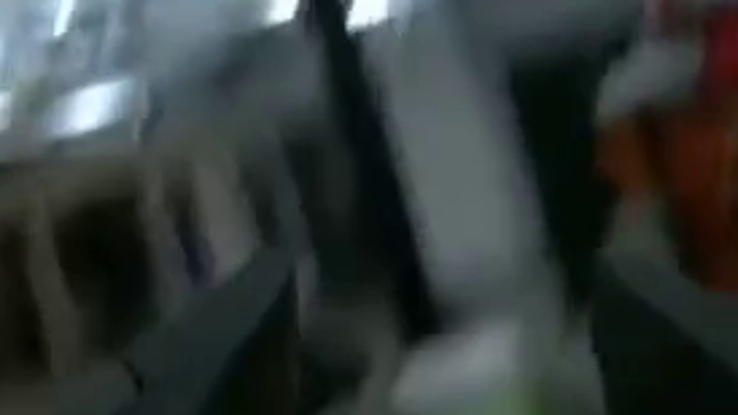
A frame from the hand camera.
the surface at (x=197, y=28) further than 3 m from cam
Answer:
Yes.
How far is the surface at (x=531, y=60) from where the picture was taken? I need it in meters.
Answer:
3.32 m.
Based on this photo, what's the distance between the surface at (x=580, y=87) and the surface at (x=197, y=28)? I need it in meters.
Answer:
1.64 m.
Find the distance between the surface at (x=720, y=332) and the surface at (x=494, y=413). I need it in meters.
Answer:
0.63 m.
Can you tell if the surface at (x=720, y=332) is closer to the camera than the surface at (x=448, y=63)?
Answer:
Yes.
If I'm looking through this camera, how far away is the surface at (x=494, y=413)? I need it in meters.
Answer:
0.69 m.
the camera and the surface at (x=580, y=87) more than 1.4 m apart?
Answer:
Yes.
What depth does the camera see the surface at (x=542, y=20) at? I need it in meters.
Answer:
3.28 m.
